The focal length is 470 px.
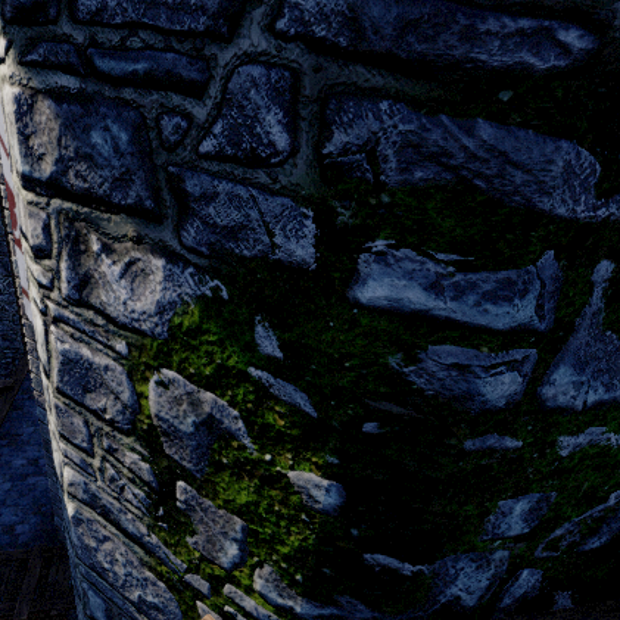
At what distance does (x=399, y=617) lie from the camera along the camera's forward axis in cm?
258

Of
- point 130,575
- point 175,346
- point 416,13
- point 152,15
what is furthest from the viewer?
point 130,575

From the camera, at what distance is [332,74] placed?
1.69 m

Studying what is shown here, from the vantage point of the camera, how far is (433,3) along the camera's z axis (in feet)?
4.87

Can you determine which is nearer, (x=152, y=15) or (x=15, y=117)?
(x=152, y=15)

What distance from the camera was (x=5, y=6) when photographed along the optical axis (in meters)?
2.45

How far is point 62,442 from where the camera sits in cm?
358

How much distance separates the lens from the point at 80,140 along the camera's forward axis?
8.05 ft

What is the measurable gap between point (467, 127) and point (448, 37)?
0.26 meters

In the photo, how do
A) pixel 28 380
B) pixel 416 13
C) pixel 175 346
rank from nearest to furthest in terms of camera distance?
pixel 416 13, pixel 175 346, pixel 28 380

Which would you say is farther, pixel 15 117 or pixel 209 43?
pixel 15 117

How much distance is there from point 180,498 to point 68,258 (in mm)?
1654

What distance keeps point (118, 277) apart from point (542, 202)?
210 cm

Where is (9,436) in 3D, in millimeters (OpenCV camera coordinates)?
(-5799, 2466, 8757)

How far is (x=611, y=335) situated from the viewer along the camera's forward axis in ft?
6.53

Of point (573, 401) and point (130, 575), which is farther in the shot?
point (130, 575)

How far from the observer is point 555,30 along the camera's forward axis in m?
1.47

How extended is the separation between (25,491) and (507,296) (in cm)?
868

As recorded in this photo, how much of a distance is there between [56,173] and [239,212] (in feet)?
4.20

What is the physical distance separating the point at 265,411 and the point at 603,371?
1.54 metres

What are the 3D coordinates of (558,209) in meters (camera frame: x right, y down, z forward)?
(0.85, -0.33, 1.67)

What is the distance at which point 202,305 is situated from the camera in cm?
234

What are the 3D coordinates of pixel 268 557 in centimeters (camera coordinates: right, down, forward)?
(-24, 146, 266)
